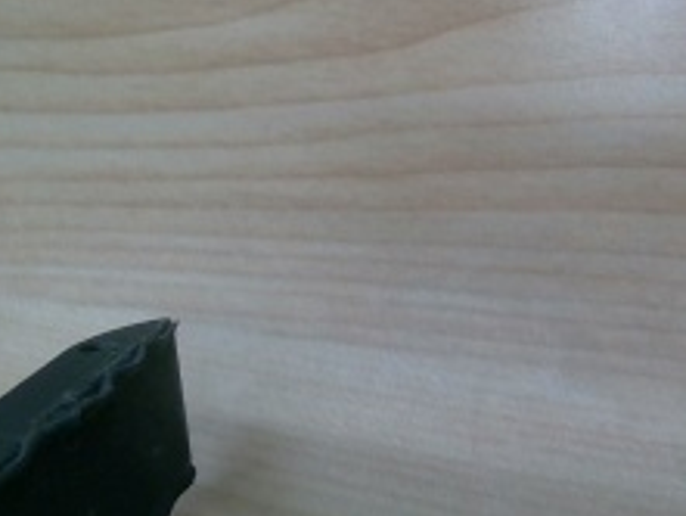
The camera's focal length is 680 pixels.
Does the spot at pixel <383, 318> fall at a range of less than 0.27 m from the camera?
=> yes
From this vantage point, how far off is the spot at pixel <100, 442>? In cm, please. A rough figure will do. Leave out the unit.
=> 7
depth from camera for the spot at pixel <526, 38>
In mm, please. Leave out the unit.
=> 135
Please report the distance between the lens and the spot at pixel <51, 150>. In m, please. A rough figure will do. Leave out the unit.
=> 0.14
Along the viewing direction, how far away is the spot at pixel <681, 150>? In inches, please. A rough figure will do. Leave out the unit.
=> 5
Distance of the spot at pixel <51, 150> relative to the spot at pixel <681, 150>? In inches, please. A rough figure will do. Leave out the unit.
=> 5
